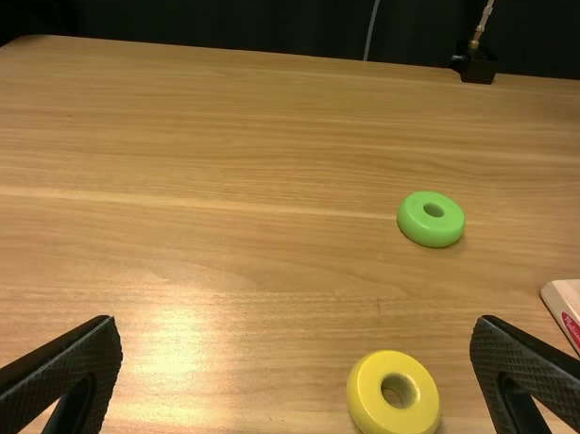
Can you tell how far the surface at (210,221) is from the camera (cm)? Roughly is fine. around 30 centimeters
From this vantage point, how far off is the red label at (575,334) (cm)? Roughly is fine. around 23 centimeters
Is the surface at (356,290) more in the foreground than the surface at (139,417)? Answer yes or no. no
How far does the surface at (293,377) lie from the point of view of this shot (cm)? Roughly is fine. around 21 centimeters
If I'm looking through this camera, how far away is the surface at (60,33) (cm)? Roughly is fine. around 61 centimeters
